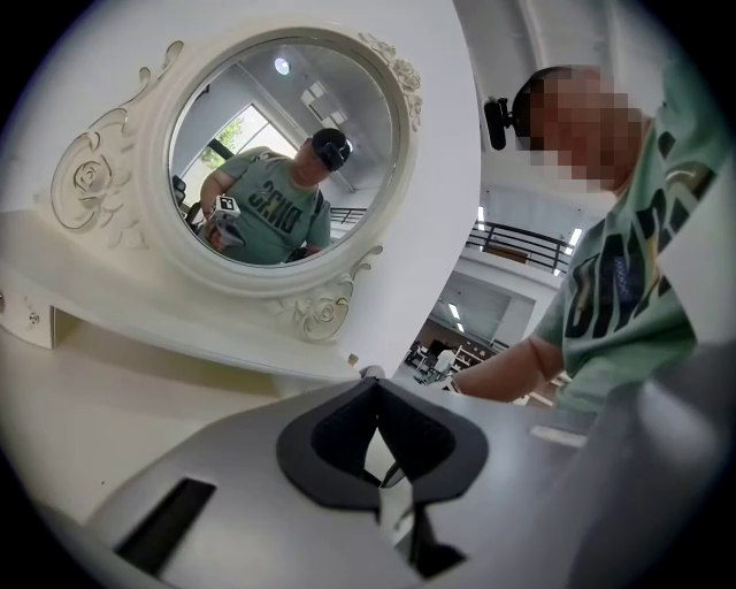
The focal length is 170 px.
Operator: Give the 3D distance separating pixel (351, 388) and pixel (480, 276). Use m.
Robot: My estimate is 3.025 m.
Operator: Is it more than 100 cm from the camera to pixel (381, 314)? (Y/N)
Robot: N
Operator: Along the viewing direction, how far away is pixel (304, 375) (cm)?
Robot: Roughly 28.8 cm.
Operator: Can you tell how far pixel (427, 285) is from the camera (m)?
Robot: 0.851 m, roughly.
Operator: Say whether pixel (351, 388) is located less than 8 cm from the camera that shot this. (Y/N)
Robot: N
